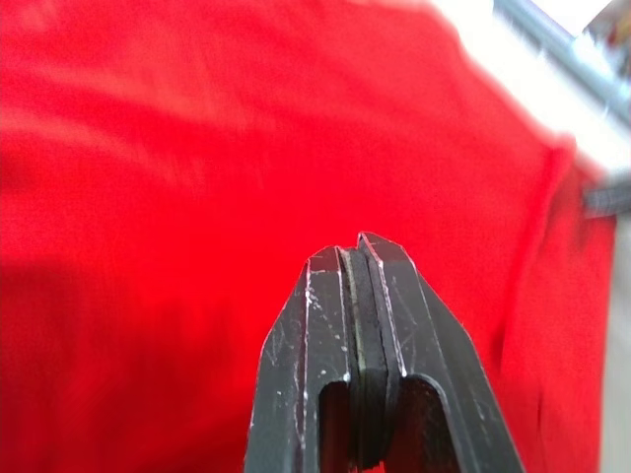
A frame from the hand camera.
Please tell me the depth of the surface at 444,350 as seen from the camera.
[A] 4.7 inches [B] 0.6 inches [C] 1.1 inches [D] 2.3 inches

D

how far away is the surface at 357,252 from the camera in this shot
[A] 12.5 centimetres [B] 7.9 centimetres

B

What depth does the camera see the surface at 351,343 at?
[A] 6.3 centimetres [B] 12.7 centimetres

A

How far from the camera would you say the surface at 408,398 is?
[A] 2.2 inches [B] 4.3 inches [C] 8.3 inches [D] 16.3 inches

A

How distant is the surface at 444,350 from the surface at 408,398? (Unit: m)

0.009 metres

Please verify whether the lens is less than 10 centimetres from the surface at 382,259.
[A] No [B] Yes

B

